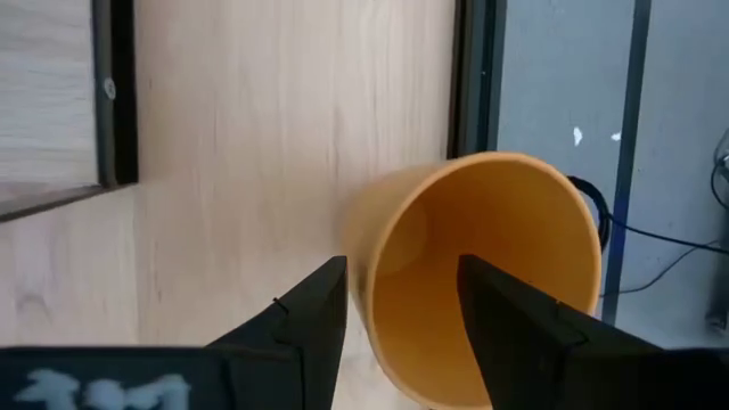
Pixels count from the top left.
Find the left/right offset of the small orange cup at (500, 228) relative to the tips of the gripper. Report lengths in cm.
4.5 centimeters to the right

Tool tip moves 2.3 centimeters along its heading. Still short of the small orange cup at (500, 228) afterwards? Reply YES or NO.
YES

